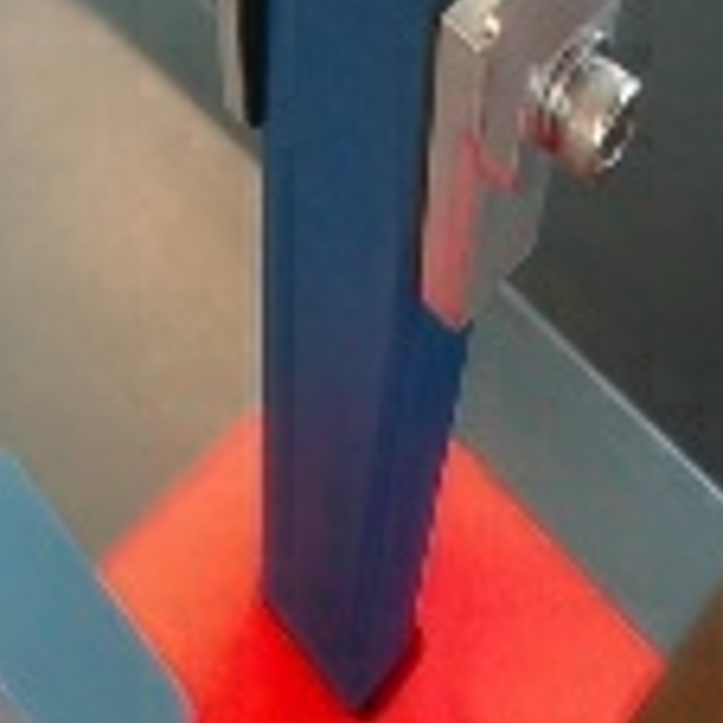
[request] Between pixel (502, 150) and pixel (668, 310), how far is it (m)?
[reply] about 0.219 m
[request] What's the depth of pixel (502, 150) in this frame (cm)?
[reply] about 11.8 cm
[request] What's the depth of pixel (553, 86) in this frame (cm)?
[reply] about 11.4 cm
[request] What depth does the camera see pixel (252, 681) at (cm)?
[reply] about 22.8 cm
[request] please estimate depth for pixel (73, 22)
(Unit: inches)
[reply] about 15.4 in
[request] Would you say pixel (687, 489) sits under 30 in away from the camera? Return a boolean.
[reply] true
